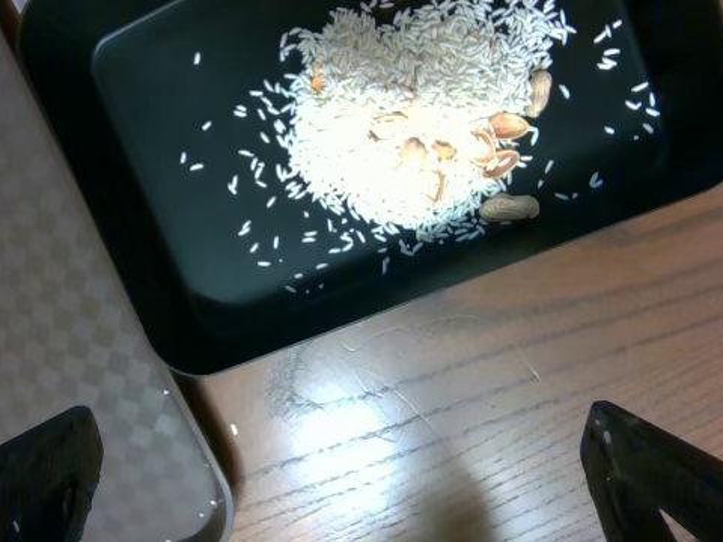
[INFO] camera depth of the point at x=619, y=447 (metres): 0.083
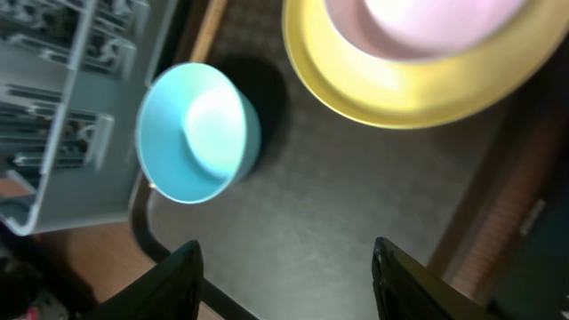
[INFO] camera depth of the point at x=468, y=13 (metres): 0.199
